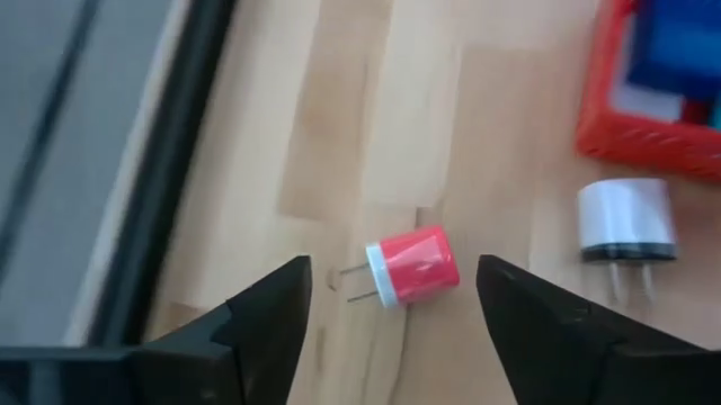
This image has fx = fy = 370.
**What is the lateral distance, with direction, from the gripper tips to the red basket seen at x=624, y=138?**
Something like 10.0 cm to the right.

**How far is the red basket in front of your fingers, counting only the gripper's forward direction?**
5.7 cm.

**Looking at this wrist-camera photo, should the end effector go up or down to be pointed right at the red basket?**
Needs to go up.

